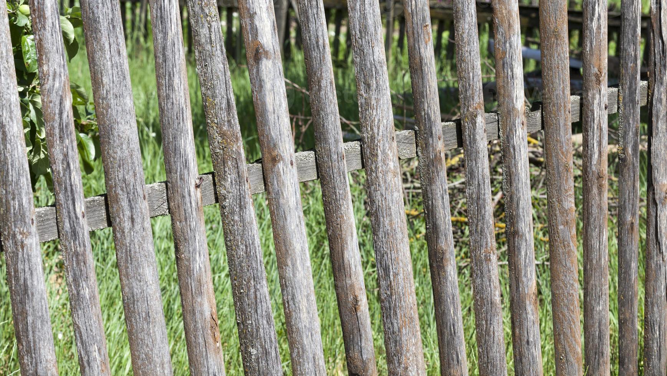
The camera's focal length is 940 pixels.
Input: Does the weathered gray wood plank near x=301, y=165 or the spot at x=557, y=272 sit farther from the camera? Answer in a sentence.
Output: Looking at the weathered gray wood plank near x=301, y=165 and the spot at x=557, y=272, the one further back is the spot at x=557, y=272.
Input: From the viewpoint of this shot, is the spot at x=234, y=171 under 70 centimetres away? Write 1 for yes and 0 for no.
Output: 0
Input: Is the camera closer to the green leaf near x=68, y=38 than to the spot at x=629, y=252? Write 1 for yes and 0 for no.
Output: 1
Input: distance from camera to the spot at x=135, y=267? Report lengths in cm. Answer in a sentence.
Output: From the viewpoint of this photo, the spot at x=135, y=267 is 168.4 centimetres away.
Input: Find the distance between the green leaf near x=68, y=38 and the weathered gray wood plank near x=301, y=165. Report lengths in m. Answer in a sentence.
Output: The vector from the green leaf near x=68, y=38 to the weathered gray wood plank near x=301, y=165 has a length of 0.509 metres.
